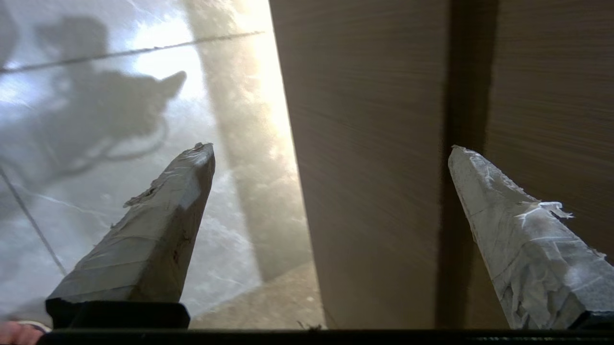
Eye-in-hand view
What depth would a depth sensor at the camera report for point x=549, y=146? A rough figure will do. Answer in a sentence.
Point x=549, y=146 has a depth from the camera of 143 mm.
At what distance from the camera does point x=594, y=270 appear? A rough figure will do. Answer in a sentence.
Along the camera's viewing axis, point x=594, y=270 is 67 mm out.
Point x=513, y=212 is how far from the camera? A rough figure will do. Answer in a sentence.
Point x=513, y=212 sits 84 mm from the camera.
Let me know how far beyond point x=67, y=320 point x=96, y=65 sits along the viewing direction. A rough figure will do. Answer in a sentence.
Depth-wise, point x=96, y=65 exceeds point x=67, y=320 by 365 mm.
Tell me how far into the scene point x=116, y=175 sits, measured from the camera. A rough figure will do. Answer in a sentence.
Relative to the camera, point x=116, y=175 sits at a depth of 486 mm.
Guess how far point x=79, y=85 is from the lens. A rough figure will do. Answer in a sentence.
The camera depth at point x=79, y=85 is 423 mm.
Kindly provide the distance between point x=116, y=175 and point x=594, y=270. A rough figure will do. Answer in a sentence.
The Euclidean distance from point x=116, y=175 to point x=594, y=270 measures 557 mm.
